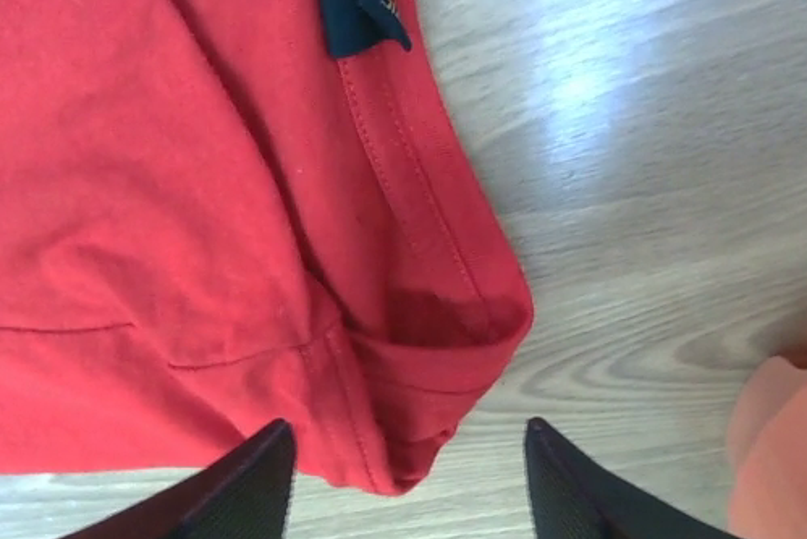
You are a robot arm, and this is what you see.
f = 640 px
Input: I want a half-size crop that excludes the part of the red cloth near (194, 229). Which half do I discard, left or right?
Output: left
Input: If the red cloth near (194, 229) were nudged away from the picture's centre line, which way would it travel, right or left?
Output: left
